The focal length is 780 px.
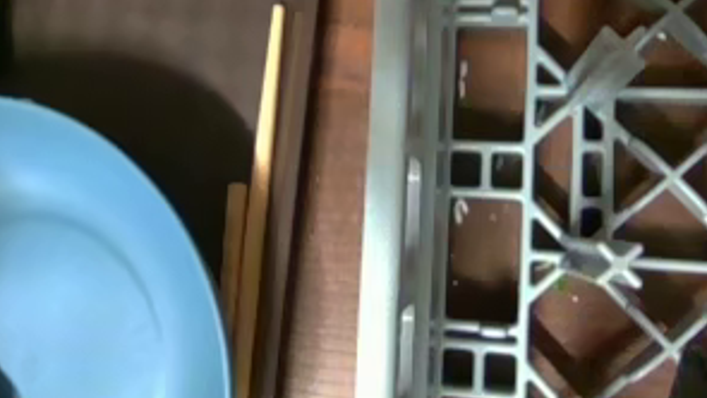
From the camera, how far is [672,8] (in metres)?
0.254

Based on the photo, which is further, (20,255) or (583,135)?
(20,255)

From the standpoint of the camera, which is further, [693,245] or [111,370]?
[111,370]

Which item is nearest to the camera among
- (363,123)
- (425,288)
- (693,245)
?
(425,288)

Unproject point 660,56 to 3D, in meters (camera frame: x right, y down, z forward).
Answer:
(0.102, -0.048, 0.269)

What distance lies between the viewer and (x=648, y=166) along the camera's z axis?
0.862ft

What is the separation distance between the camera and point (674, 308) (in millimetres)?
266

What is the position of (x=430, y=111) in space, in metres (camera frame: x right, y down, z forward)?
(0.022, -0.026, 0.229)

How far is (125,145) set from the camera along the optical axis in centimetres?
30.6

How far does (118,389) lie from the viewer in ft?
0.993

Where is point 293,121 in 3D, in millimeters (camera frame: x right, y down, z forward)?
(-23, -30, 291)

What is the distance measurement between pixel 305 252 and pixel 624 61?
0.137 m

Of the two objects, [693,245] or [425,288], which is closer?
[425,288]

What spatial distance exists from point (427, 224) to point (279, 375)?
0.098 m

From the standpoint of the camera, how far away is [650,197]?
0.255 metres

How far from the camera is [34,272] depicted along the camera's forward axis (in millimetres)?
310

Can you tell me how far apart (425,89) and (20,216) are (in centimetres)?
18.7

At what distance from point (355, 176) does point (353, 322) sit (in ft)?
0.176

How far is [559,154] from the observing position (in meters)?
0.272

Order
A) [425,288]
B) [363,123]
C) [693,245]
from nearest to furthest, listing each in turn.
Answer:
[425,288] → [693,245] → [363,123]

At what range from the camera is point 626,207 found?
0.858ft

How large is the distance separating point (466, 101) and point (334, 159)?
0.053 m

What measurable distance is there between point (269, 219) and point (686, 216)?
14.2 centimetres
